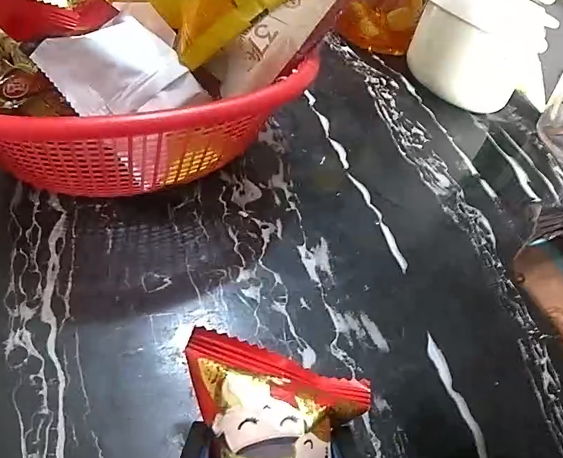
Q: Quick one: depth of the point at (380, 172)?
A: Maybe 9.3 in.
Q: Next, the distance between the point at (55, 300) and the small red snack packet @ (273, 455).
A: approx 4.0 in
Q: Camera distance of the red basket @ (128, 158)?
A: 5.8 in, roughly.
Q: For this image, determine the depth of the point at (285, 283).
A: That's 6.6 in.
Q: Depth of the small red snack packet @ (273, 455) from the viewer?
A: Roughly 3.3 in from the viewpoint.
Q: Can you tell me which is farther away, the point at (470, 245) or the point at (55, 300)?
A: the point at (470, 245)
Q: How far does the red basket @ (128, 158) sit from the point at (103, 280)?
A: It's about 1.8 in.
